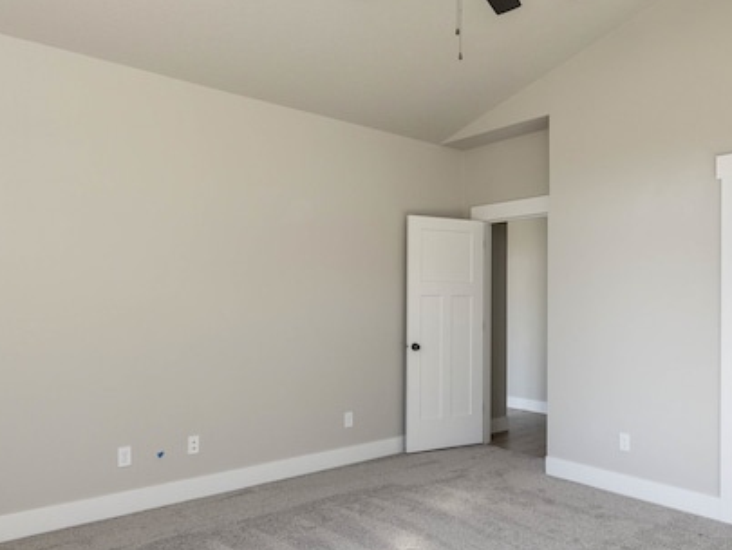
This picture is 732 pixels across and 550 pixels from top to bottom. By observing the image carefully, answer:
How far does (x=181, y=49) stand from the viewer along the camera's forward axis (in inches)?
156

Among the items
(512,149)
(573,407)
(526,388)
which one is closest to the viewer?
(573,407)

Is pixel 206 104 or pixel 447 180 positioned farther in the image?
pixel 447 180

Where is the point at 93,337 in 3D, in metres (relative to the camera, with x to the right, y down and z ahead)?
(-1.63, 0.38, 3.97)

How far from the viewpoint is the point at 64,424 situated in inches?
152

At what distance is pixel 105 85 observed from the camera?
13.3 ft

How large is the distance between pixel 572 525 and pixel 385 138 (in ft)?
11.3

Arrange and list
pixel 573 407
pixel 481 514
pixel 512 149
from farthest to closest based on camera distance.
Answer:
pixel 512 149 → pixel 573 407 → pixel 481 514

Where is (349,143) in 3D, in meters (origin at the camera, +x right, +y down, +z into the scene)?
(-0.11, -1.08, 5.14)

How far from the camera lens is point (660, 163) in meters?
3.83

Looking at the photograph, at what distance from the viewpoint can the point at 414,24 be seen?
3.91 metres

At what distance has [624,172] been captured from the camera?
4.04 meters

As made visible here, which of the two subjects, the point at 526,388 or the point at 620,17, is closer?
the point at 620,17

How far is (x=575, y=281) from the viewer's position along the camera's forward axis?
4.33m

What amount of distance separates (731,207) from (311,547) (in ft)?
10.2

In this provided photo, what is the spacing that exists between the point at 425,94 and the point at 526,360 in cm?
380

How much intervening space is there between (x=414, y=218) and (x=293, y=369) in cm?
166

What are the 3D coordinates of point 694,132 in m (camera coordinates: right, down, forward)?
(2.09, -0.90, 3.65)

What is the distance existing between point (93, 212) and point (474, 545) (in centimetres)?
299

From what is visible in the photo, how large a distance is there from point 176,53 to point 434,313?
283cm

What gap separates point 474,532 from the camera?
3.37 meters

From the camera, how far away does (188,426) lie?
170 inches

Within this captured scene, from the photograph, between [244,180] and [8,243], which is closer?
[8,243]
